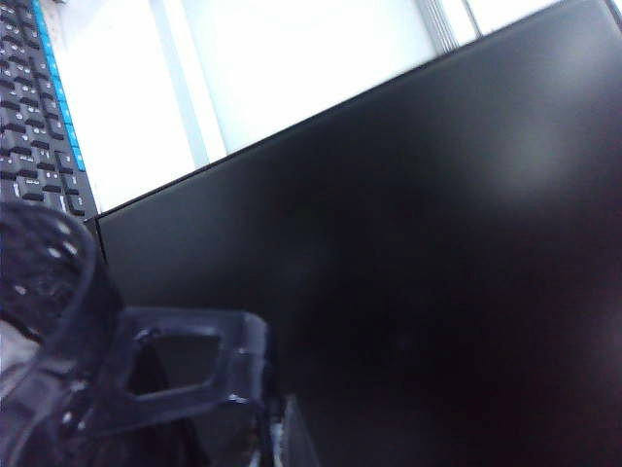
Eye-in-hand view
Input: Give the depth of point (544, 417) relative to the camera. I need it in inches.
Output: 7.6 in
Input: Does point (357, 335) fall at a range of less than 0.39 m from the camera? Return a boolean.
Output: True
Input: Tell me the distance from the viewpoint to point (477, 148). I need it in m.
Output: 0.211 m
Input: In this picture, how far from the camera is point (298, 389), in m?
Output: 0.230 m
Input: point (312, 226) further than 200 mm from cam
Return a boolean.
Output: True
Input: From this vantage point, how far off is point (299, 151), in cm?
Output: 24.2 cm
